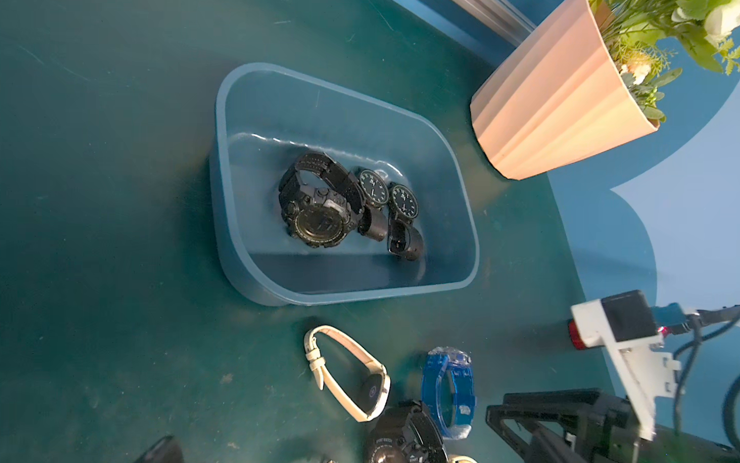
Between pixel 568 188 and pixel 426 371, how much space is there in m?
0.509

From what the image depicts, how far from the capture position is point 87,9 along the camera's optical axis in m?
0.232

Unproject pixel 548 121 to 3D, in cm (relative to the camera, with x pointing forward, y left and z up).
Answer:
(46.0, -23.3, 13.5)

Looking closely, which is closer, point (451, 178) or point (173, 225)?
point (173, 225)

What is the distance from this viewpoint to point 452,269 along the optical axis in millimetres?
339

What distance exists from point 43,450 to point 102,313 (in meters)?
0.065

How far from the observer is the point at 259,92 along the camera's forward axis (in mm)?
248

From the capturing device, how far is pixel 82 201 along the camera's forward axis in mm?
200

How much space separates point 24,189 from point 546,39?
526 millimetres

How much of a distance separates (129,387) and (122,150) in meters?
0.140

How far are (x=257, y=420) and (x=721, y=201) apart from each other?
27.39 inches

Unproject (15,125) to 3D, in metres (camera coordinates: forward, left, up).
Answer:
(0.190, 0.206, 0.058)

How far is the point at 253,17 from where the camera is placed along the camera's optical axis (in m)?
0.322

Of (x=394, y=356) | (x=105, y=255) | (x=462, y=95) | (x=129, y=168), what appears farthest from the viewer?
(x=462, y=95)

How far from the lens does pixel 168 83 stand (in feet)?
0.831

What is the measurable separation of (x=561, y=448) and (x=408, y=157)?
0.316m

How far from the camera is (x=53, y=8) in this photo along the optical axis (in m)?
0.219

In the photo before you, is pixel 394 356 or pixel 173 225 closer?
pixel 173 225

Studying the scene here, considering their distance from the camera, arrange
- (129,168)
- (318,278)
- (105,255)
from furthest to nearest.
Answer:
1. (318,278)
2. (129,168)
3. (105,255)

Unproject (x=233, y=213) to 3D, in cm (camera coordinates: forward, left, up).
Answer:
(19.1, 7.8, 0.9)

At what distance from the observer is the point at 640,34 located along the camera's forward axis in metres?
0.447

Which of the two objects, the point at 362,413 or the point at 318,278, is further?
the point at 318,278

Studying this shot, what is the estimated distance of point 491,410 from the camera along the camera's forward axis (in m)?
0.316
